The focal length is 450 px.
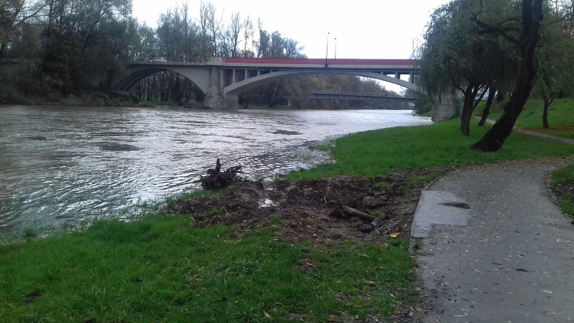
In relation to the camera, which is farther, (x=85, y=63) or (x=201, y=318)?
(x=85, y=63)

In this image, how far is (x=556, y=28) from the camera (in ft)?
61.1

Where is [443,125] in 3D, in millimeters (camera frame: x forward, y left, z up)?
(30969, -10829, 2469)

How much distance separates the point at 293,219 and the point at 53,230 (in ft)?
12.7

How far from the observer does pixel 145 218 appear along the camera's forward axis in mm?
7477

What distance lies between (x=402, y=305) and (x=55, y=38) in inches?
2402

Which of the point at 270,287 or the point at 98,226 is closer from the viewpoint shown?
the point at 270,287

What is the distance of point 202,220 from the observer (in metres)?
7.08

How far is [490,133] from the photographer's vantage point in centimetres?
1565

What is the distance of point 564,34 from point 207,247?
22.0m

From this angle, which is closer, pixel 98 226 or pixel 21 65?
pixel 98 226

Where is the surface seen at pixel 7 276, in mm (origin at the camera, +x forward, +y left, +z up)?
(4773, 2976, -1221)

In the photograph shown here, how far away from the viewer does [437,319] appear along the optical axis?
3.87 meters

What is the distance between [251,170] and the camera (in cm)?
1375

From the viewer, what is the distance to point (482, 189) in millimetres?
9391

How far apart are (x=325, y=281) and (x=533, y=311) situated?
1.90 metres

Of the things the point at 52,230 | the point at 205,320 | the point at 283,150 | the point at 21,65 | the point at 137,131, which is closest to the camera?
the point at 205,320

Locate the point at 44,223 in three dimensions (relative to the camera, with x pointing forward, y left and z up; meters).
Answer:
(7.63, 4.13, -1.06)

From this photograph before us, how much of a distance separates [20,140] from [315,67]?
45073 mm

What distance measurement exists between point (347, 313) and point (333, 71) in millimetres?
56831

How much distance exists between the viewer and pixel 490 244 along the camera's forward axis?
5820mm

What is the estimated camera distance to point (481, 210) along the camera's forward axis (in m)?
7.58

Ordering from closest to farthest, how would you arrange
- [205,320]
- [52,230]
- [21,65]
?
[205,320]
[52,230]
[21,65]
